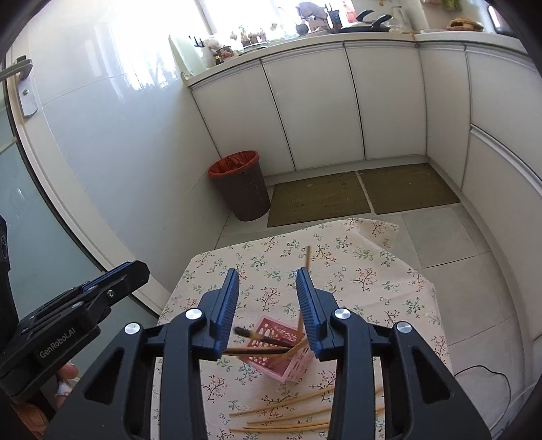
Q1. Hey, which is nearer the camera, the spot at (205, 328) or the floral-cloth table at (373, 281)? Reply in plain English.
A1. Of the floral-cloth table at (373, 281) and the spot at (205, 328), the one nearer the lens is the spot at (205, 328).

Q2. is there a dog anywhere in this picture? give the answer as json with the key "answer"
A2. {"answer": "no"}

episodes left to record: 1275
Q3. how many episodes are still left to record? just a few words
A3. 1275 episodes left

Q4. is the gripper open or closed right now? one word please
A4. open

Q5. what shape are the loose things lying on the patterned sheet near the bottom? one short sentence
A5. they're long, thin and stick-like.

